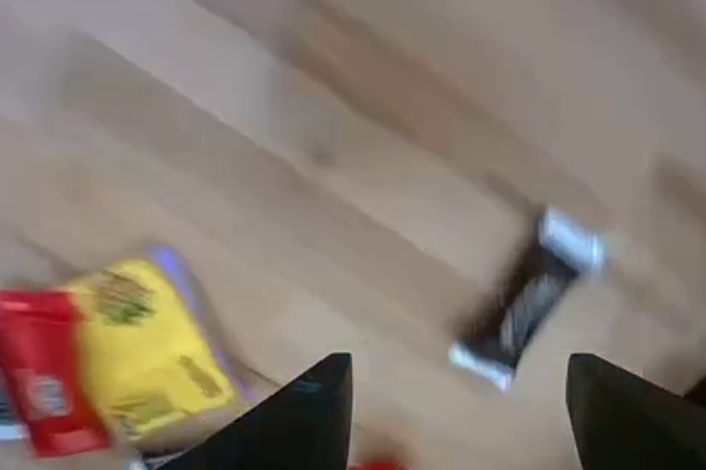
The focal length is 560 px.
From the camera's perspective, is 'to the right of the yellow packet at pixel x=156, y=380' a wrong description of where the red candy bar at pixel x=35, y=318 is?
yes
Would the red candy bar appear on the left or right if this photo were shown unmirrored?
left
